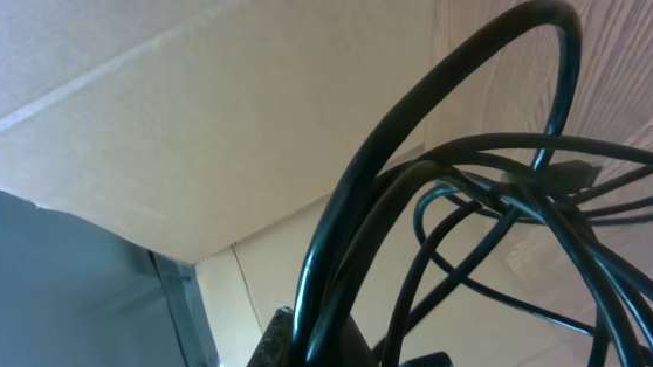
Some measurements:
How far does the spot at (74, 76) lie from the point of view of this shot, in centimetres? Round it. Around 47 cm.
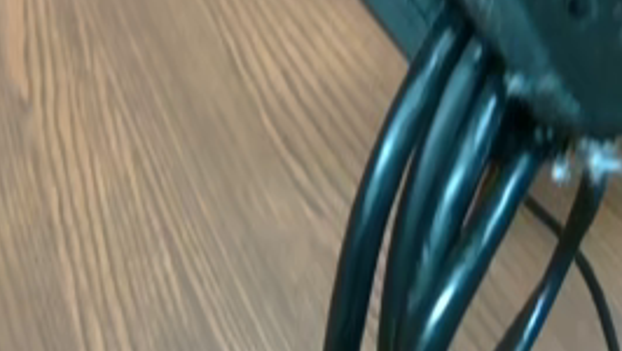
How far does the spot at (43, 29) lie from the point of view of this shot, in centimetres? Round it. Around 65 cm.
